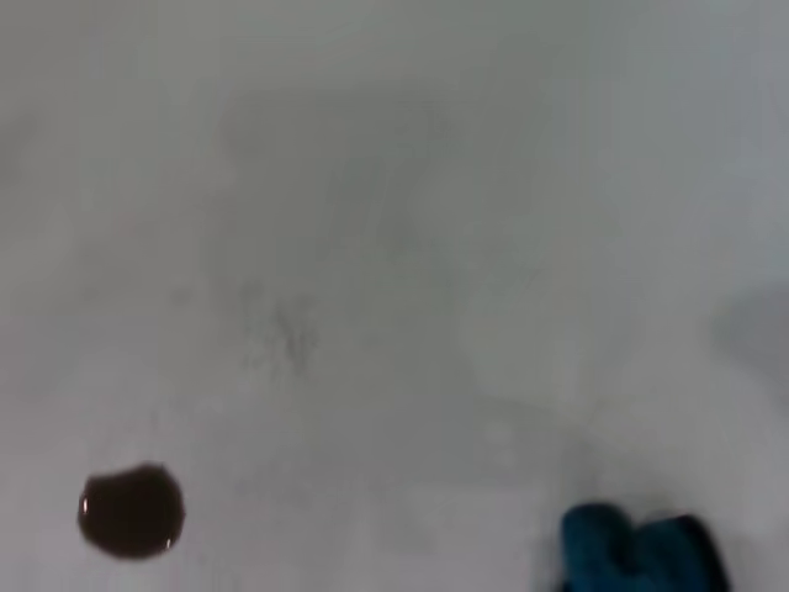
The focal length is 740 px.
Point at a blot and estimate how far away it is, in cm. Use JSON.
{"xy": [131, 511], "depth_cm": 31.2}
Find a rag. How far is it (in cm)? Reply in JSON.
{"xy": [639, 550], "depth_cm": 26.7}
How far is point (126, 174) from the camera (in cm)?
34.7
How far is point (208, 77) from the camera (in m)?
0.359
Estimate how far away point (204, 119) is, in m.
0.352
